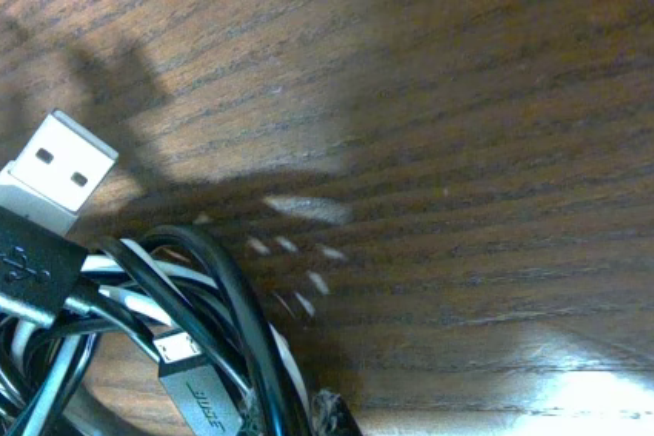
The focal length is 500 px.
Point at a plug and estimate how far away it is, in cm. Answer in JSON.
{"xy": [42, 187], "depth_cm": 8.3}
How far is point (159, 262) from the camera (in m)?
0.091
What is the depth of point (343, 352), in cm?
9.3
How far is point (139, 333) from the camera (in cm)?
9.3
